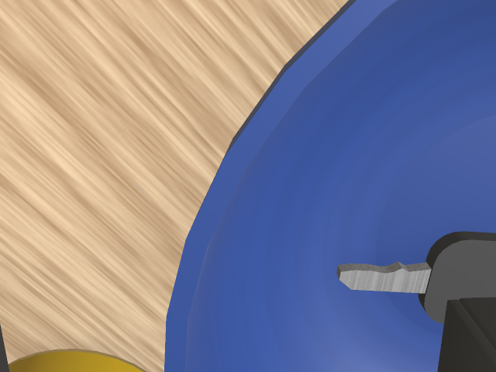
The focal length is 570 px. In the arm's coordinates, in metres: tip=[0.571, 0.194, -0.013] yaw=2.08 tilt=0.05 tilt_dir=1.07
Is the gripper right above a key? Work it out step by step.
Key: pixel (452, 272)
Going straight down, the gripper lands at: (223, 353)
Error right in the picture ≈ 0.050 m
Error up in the picture ≈ 0.003 m
Picture right, in the arm's axes = (cos(yaw), sin(yaw)) = (cos(2.08), sin(2.08)) = (-0.487, 0.873)
Picture up, in the arm's axes = (-sin(yaw), cos(yaw)) = (-0.873, -0.487)
Move = error right * picture right + error up * picture up = 0.050 * (-0.487, 0.873) + 0.003 * (-0.873, -0.487) = (-0.027, 0.042) m
New position = tip + move = (0.571, 0.194) + (-0.027, 0.042) = (0.544, 0.236) m
Distance to move = sqrt((-0.027)^2 + 0.042^2) = 0.050 m
Lined up (within 0.02 m)? 0.050 >= 0.02, so no
